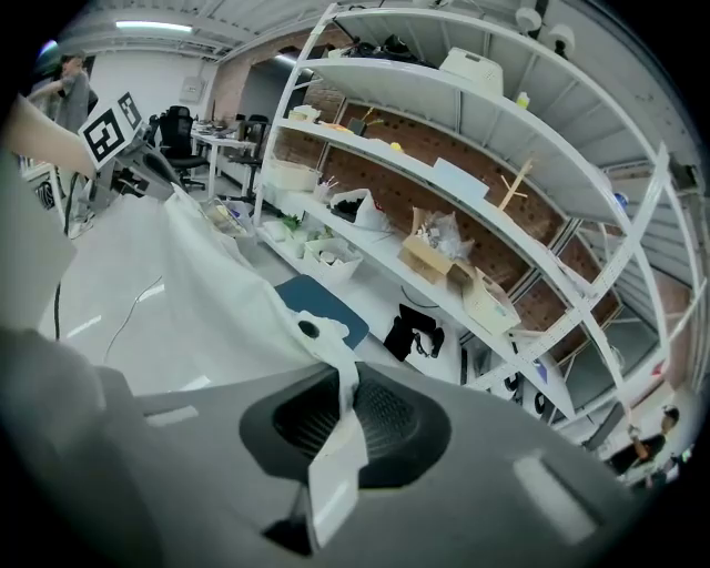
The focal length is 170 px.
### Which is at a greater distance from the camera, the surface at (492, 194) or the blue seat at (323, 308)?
surface at (492, 194)

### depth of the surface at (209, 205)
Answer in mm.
834

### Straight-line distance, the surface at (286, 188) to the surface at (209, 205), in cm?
53

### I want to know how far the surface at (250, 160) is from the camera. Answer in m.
1.25

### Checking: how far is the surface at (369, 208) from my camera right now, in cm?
87

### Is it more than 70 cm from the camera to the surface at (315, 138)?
Yes.

